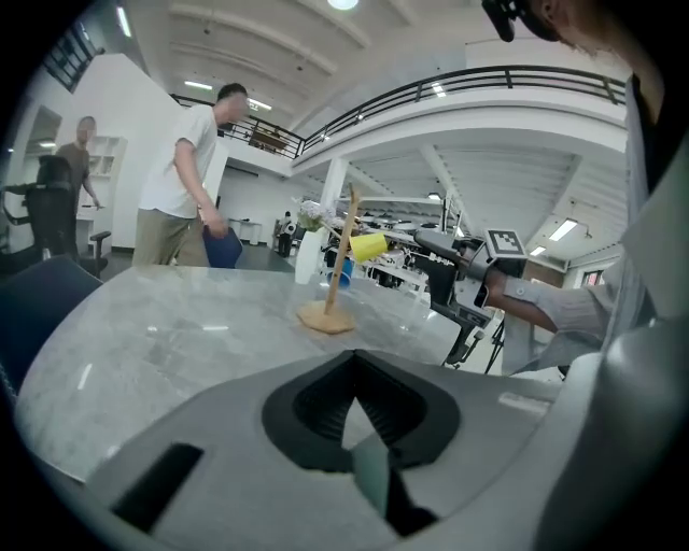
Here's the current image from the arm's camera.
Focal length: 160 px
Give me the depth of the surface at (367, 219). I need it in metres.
Depth: 2.355 metres.
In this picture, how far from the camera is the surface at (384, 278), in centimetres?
That's 376.5 centimetres.
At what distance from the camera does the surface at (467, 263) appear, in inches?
It's about 9.0 inches away.
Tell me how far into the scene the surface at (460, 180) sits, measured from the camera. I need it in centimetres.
It's roughly 251.3 centimetres from the lens.
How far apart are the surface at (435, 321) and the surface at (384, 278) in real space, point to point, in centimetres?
Estimated: 318.5 centimetres.
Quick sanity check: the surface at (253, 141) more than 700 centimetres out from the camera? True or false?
false
